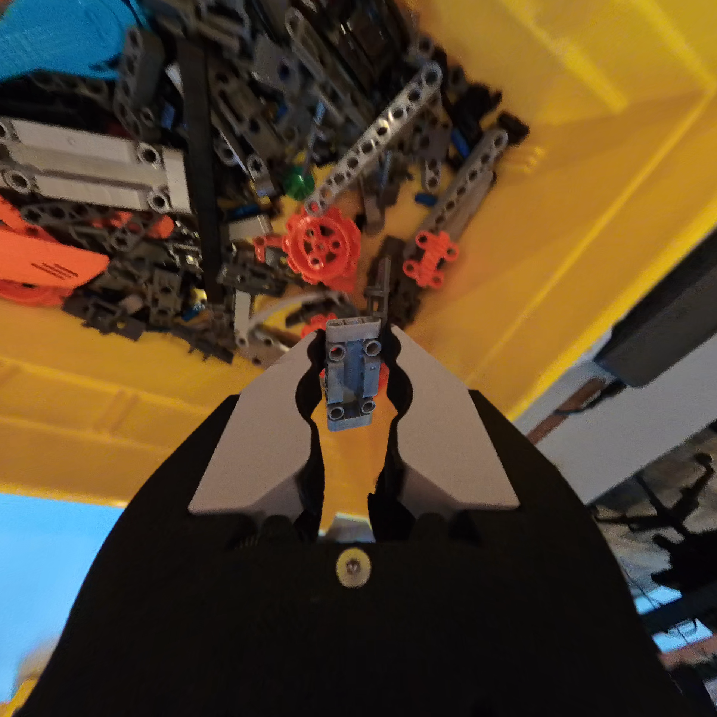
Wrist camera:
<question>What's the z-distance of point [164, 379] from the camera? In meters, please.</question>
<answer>0.162 meters</answer>
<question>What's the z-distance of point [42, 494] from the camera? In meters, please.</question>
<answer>0.109 meters</answer>
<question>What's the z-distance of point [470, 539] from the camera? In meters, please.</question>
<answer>0.060 meters</answer>
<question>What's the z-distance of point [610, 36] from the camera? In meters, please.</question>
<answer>0.085 meters</answer>
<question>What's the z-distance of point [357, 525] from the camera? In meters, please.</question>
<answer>0.317 meters</answer>
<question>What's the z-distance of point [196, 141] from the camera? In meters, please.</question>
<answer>0.115 meters</answer>
